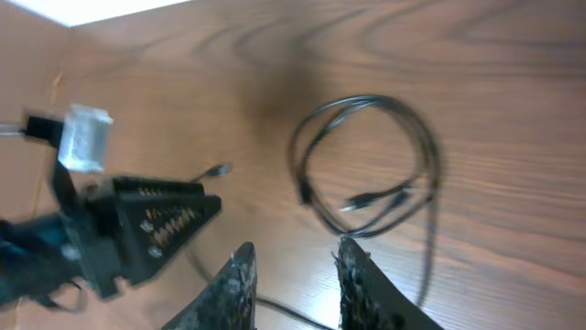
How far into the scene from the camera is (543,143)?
0.278m

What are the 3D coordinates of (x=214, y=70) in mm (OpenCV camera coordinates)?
(-128, -158, 502)

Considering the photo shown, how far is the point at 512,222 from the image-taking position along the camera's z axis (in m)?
0.284

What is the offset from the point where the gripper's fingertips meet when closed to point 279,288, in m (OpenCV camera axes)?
(-0.014, 0.133, 0.305)

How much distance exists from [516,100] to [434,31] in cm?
11.5

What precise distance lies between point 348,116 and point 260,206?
6.91 inches

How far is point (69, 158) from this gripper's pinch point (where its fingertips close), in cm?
18.6

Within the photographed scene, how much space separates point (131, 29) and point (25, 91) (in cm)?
33.0

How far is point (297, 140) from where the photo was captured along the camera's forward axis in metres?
0.410

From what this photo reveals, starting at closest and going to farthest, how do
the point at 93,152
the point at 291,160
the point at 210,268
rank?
the point at 93,152
the point at 291,160
the point at 210,268

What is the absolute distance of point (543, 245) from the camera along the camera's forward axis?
271 mm

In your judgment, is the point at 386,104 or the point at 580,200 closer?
the point at 580,200

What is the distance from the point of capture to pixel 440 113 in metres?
0.324

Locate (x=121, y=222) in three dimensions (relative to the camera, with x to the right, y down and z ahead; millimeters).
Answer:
(-118, 41, 206)

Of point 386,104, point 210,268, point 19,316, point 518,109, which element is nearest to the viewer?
point 518,109

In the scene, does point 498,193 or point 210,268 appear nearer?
point 498,193

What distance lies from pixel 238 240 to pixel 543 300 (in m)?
0.353

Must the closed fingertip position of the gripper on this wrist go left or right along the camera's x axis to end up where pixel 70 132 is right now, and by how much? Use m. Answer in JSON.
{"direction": "left", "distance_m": 0.147}

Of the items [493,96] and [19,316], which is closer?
[493,96]

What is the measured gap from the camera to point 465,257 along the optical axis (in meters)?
0.299

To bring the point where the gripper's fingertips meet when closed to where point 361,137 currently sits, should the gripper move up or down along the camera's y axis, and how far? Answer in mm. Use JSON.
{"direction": "up", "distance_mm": 67}

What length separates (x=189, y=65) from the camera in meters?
0.535

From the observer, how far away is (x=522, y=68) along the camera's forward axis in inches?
11.50

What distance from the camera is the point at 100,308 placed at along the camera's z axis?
23.49 inches

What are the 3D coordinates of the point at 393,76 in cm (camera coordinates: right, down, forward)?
(12.3, -10.4, 35.4)

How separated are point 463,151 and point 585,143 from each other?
0.094m

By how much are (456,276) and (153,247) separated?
28.9 cm
